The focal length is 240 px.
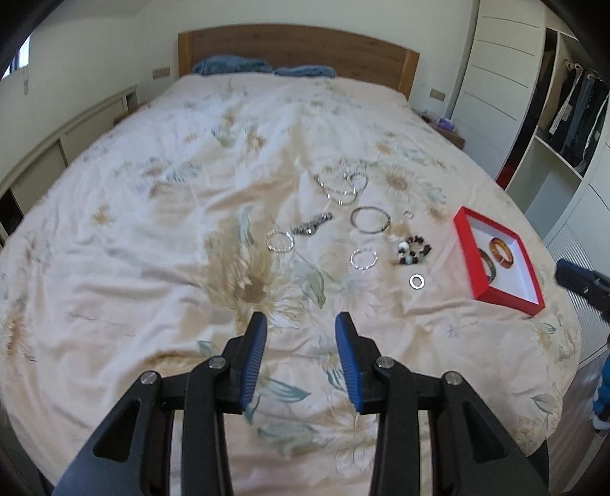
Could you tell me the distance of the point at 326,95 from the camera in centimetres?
97.5

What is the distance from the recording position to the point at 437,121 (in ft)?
4.965

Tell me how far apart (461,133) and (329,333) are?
218.5cm

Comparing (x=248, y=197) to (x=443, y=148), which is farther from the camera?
(x=443, y=148)

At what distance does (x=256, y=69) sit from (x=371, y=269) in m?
1.488

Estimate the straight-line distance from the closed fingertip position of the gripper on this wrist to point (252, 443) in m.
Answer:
0.132

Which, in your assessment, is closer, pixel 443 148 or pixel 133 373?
pixel 133 373

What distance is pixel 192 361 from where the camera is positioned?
0.182 m

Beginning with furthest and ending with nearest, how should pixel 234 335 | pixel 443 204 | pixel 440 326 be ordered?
pixel 443 204, pixel 440 326, pixel 234 335

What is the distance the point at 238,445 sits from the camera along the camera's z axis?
0.141m

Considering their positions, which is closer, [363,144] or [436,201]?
[436,201]

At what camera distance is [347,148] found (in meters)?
0.552

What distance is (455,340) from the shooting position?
249mm

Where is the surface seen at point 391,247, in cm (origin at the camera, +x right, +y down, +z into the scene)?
(13.9, -1.5, 34.7)

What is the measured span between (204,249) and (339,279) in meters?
0.175

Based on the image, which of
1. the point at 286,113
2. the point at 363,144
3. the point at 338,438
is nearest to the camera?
the point at 338,438

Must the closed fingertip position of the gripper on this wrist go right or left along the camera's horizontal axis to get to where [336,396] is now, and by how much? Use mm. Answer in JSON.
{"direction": "right", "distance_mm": 32}

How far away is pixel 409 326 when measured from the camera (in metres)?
0.249

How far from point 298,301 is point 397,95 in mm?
1602

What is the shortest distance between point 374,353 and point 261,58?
187.5 cm

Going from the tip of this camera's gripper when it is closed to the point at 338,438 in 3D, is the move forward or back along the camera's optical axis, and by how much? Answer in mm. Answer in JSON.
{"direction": "forward", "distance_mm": 30}

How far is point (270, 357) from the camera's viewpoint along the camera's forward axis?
22.1cm

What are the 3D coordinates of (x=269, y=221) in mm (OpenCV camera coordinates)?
(-49, -53, 348)

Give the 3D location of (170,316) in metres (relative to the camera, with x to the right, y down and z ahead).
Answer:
(-0.138, 0.062, 0.212)

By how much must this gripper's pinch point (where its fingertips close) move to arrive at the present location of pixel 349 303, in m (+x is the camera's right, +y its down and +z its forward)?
(0.058, 0.022, 0.148)

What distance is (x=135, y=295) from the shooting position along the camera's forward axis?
230 mm

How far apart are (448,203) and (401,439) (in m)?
0.535
